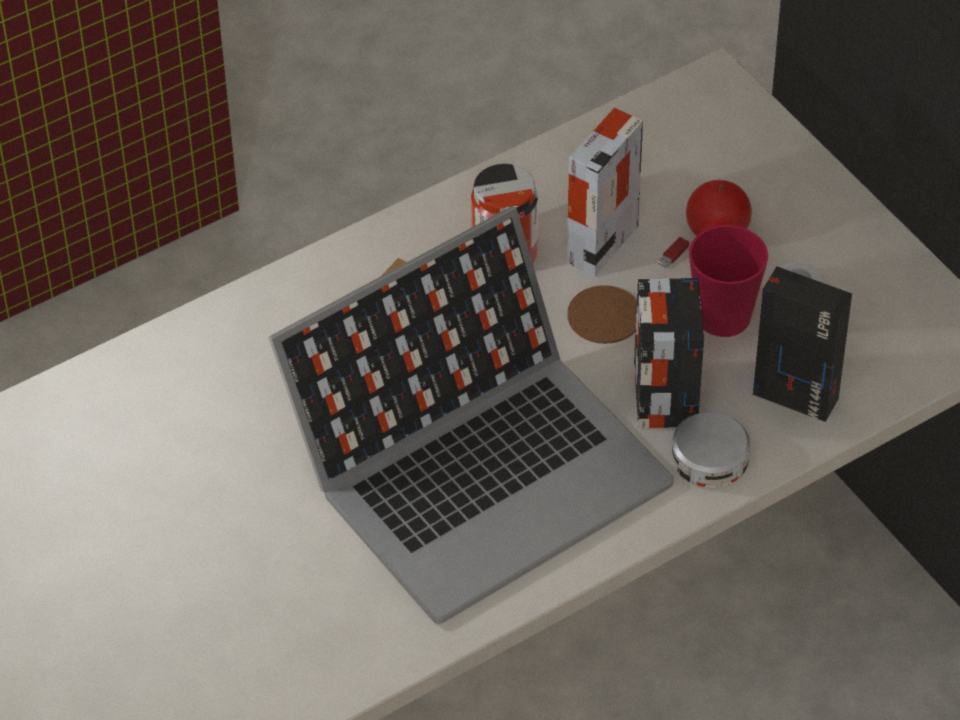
Let me know the depth of the box located at [604, 191]. (Unit: metres) Roughly is fine. Leave out the unit.
=> 3.4
Does the spot at [957, 138] lie beyond 2 metres of the camera?
=> Yes.
Work out how far the spot at [957, 138] is from the can located at [710, 450]. (Unit: metres) Roughly is fine. Leave out the unit.
=> 0.5
Nearer to camera: the can located at [710, 450], or the spot at [585, 619]?
=> can located at [710, 450]
Give the depth of the coaster located at [603, 314] relative to the camera. (Unit: metres) Roughly is fine. Leave out the unit.
=> 3.4
